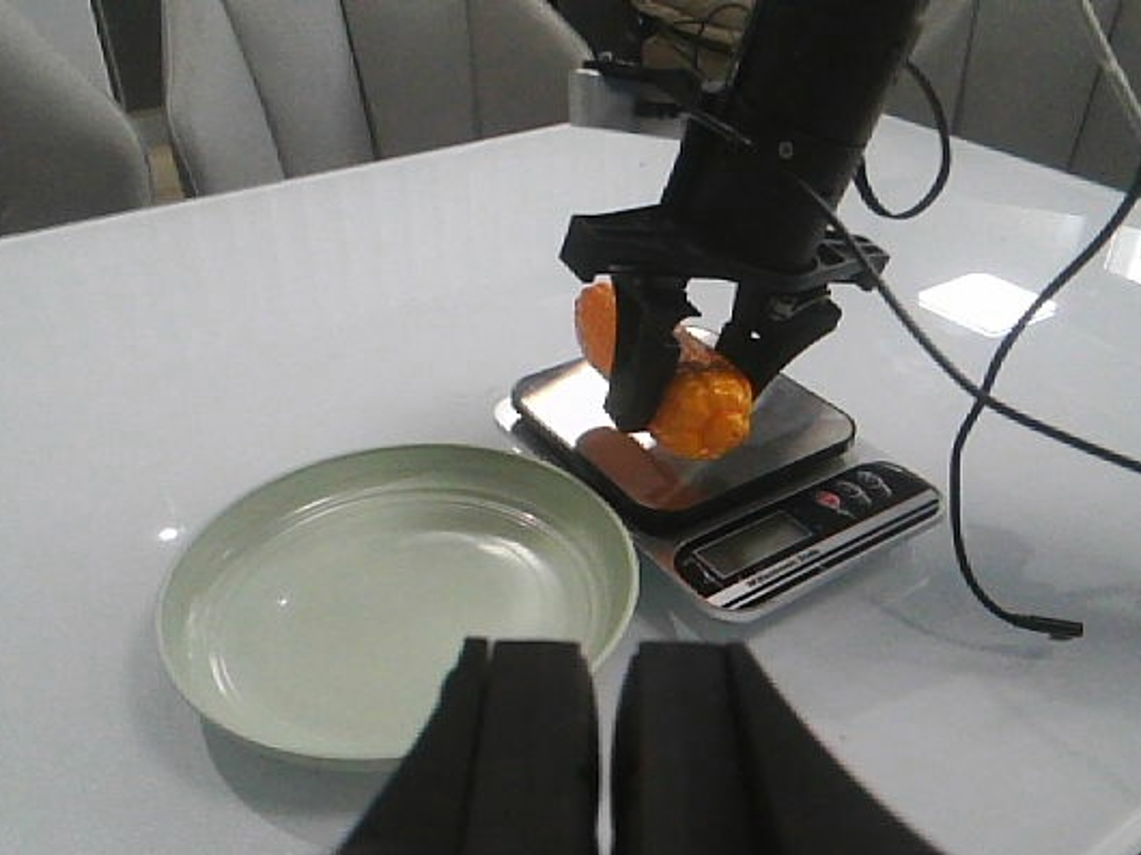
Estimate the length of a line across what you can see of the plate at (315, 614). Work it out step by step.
True size ≈ 19.1 cm
Edge pixels: (179, 691), (597, 498)
Size in pixels = √((597 − 179)² + (691 − 498)²) = 460 px
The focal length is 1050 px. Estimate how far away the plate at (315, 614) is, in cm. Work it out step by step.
Depth = focal length × true size ÷ size in pixels = 1050 × 19.1 ÷ 460 = 43.6 cm
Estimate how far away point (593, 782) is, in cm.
8.9
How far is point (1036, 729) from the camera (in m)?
0.418
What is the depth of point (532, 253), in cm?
78.9
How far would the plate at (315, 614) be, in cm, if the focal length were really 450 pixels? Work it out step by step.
Depth = focal length × true size ÷ size in pixels = 450 × 19.1 ÷ 460 = 18.7 cm
